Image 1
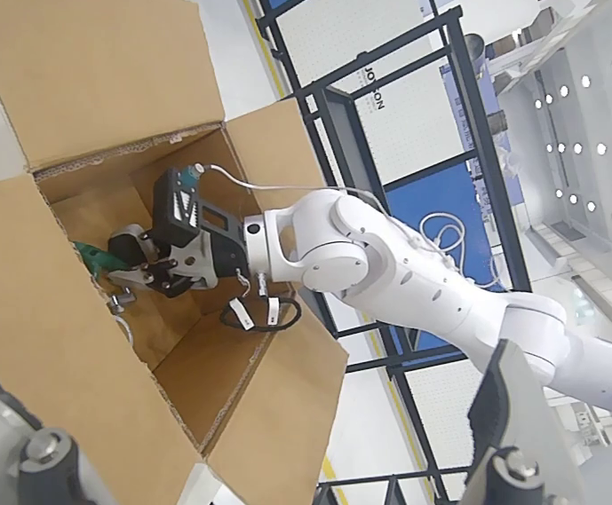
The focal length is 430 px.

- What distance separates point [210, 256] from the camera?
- 1.5 feet
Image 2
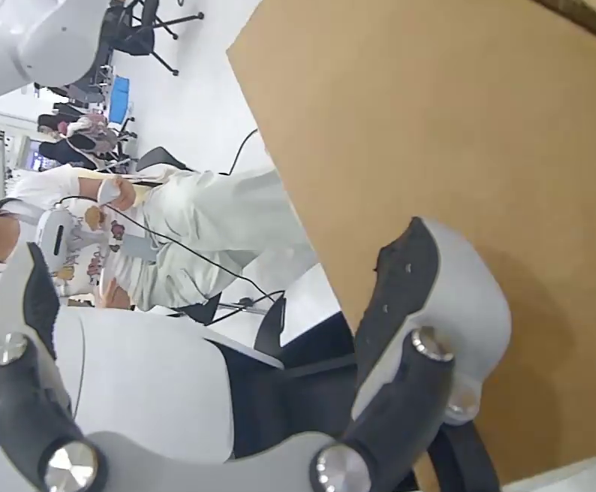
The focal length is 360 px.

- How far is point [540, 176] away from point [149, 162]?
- 3.6 feet
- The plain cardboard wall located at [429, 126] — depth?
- 0.5 feet
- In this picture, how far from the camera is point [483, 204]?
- 0.4 feet
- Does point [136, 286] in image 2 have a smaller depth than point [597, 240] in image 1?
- yes
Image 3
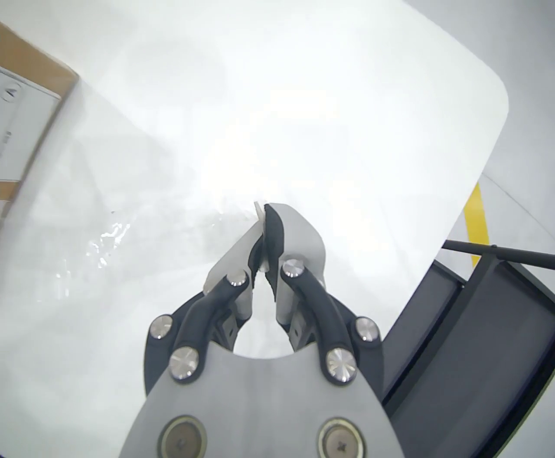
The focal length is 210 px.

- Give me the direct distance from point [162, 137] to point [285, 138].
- 0.3 feet
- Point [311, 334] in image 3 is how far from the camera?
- 0.2 feet
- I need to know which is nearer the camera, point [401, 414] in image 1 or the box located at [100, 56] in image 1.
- the box located at [100, 56] in image 1
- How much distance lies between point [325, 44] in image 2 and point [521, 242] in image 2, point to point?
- 0.5 feet
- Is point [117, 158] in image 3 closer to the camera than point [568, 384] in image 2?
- no
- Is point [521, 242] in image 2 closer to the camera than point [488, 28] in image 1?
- yes
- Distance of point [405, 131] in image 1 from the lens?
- 10.3 feet
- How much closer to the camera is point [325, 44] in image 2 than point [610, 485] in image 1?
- 0.7 feet
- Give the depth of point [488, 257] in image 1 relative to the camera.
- 10.3 feet
